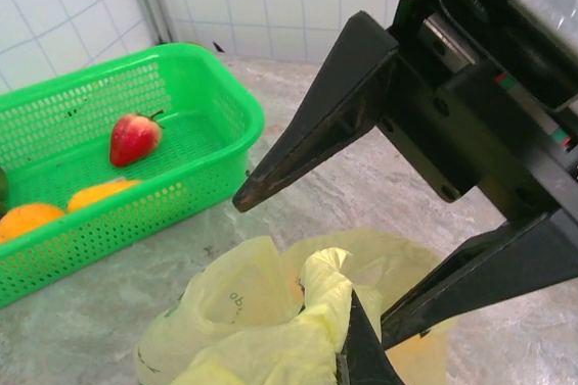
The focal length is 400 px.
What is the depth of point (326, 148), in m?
0.165
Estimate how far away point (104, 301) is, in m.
0.392
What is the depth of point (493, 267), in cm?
12.0
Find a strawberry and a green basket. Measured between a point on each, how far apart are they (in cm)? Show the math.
Strawberry: pixel (136, 134), depth ≈ 49.7 cm
Green basket: pixel (56, 123), depth ≈ 51.5 cm
Offset across the image ≈ 11.5 cm
Depth offset = 51.5 − 49.7 = 1.8 cm
Straight-line distance = √(offset across the image² + depth offset²) = √(11.5² + 1.8²) = 11.6 cm
